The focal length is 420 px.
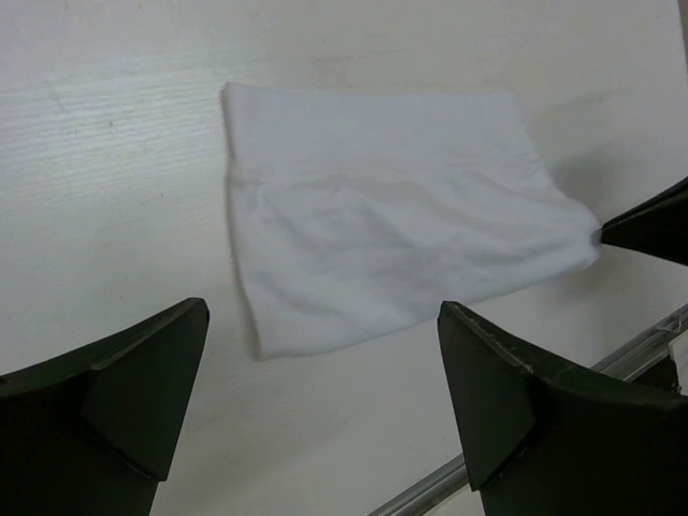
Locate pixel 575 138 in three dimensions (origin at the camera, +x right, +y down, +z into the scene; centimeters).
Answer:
(26.5, -13.7, 46.1)

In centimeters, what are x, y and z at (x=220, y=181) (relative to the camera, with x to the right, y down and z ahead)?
(-8.2, -5.8, 30.1)

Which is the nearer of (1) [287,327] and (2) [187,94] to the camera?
(2) [187,94]

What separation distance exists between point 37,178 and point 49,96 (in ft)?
0.168

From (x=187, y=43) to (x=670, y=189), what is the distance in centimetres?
40.1

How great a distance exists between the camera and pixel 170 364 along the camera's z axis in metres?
0.120

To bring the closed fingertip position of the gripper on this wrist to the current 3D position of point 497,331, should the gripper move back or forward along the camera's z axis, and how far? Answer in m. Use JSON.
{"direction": "back", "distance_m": 0.039}

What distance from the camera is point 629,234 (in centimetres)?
35.8

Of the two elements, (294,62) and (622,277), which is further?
(622,277)

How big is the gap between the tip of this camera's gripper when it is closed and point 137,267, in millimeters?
182

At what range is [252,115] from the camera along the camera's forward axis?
1.012 ft

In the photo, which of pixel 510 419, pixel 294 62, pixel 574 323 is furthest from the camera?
pixel 574 323

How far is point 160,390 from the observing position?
0.113m

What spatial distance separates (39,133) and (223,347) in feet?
0.588

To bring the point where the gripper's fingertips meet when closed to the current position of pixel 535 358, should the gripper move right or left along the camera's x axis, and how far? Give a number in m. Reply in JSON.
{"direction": "right", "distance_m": 0.049}

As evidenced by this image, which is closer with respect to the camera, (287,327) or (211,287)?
(211,287)

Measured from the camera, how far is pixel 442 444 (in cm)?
40.2

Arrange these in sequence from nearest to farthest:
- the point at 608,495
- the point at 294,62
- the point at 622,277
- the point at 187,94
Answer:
the point at 608,495 < the point at 187,94 < the point at 294,62 < the point at 622,277

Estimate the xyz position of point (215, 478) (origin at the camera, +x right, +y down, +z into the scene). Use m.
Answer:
(-0.089, 0.160, 0.309)

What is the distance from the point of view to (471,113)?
39.7 cm

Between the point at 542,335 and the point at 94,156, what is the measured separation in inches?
17.55

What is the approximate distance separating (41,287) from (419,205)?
29.0 cm

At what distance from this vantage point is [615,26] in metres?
0.484

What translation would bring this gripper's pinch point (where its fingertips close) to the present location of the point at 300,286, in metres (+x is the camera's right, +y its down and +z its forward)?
(-0.022, 0.002, 0.181)

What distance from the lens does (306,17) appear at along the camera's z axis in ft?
1.065

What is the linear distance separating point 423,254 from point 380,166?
0.287 ft

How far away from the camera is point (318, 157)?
13.08 inches
